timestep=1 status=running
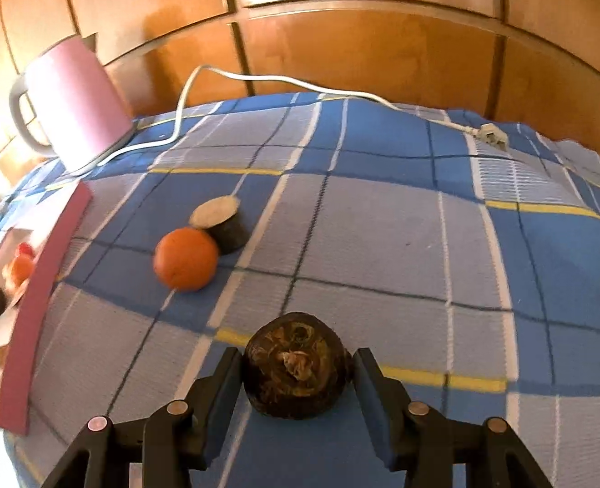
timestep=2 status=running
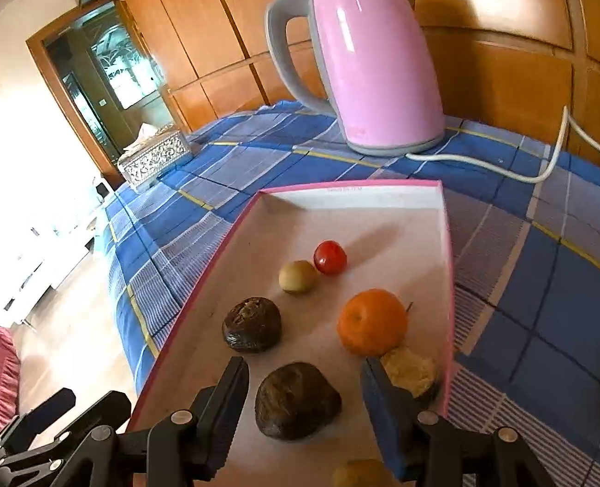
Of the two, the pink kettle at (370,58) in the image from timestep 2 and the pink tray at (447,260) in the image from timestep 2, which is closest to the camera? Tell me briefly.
Going with the pink tray.
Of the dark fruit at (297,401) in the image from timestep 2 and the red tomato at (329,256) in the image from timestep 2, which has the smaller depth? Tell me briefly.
The dark fruit.
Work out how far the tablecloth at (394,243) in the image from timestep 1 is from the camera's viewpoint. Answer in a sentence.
That's 18.2cm.
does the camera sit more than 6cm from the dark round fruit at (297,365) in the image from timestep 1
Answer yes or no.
yes
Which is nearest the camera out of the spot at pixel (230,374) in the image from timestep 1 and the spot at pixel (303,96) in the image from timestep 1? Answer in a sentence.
That would be the spot at pixel (230,374) in the image from timestep 1.
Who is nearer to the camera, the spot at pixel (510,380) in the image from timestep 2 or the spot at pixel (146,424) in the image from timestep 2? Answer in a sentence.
The spot at pixel (510,380) in the image from timestep 2 is closer.
